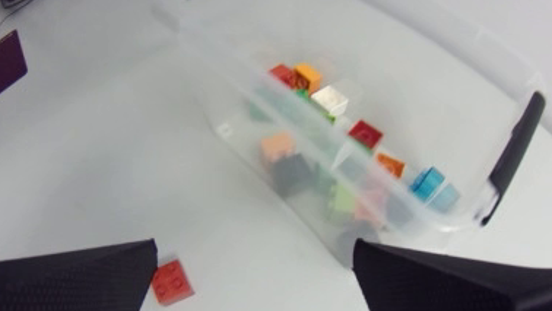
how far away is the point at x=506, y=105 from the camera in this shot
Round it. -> Approximately 23 cm.
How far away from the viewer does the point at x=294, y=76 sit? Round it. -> Approximately 39 cm.
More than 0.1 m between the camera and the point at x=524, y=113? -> Yes.
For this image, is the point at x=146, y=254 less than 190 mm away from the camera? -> Yes.
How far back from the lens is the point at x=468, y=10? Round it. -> Approximately 42 cm.
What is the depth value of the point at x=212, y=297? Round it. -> Approximately 27 cm.
